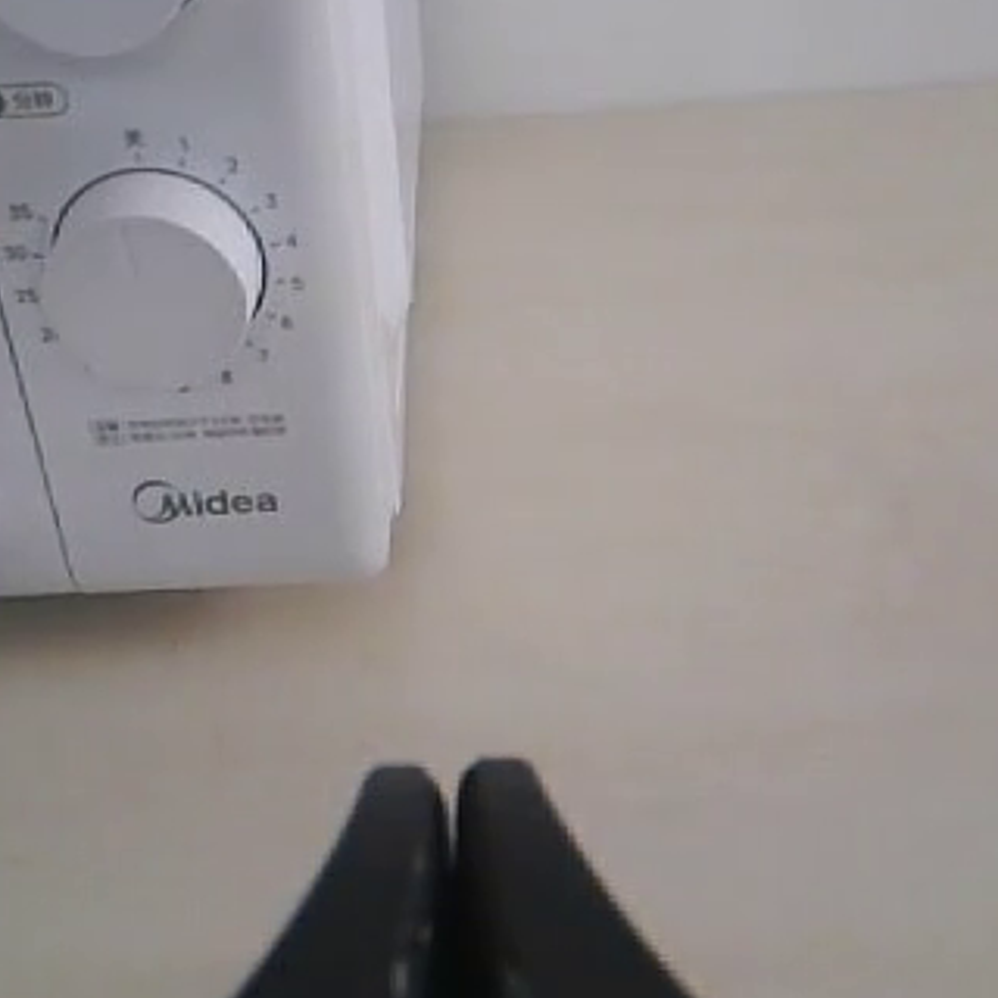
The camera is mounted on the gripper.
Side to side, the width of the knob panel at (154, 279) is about 4.6 centimetres.
